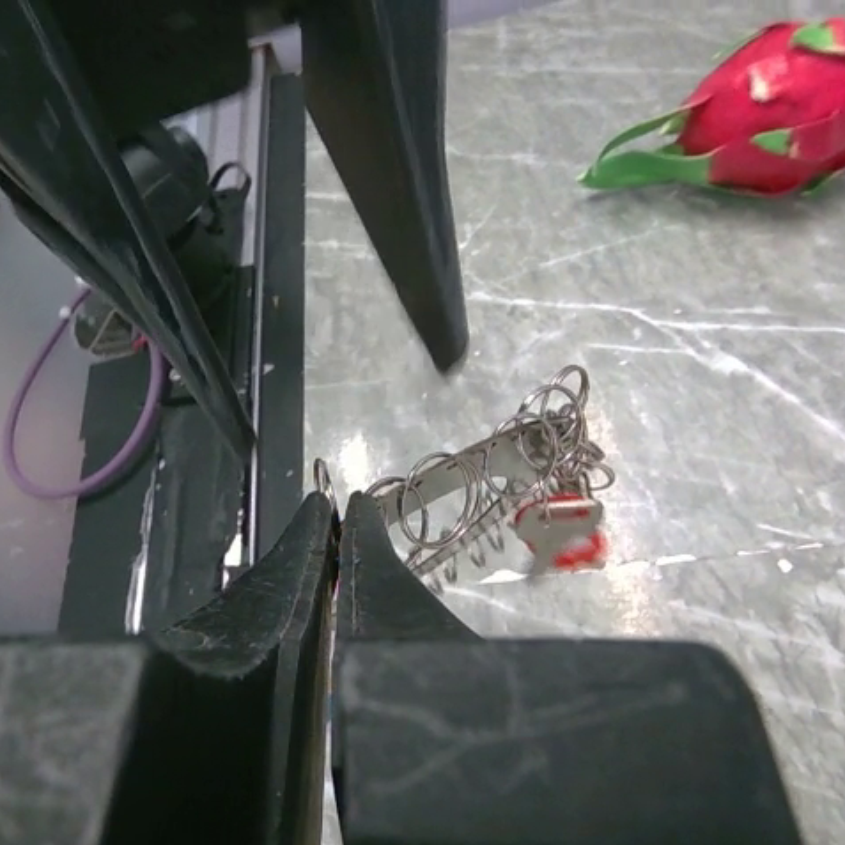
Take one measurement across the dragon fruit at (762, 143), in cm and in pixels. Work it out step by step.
Physical span ≈ 9.0 cm
Edge pixels: (710, 74), (798, 190)
Span in pixels = √((798 - 710)² + (190 - 74)²) = 146 px
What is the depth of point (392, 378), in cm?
45.9
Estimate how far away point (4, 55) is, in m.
0.094
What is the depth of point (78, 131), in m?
0.101
